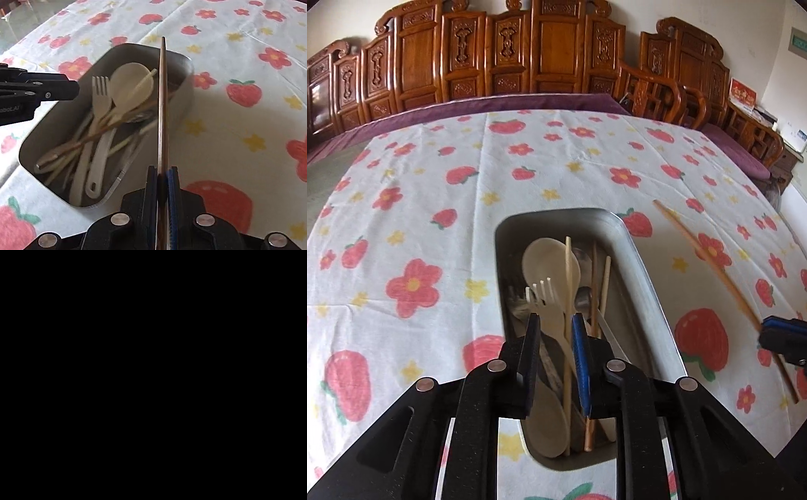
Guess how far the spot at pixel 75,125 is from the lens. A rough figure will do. It's about 28 cm away.
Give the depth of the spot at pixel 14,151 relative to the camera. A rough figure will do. Maybe 28 cm.
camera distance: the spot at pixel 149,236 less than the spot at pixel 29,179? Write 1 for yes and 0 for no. 1
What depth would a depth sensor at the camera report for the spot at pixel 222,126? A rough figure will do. 27 cm from the camera.
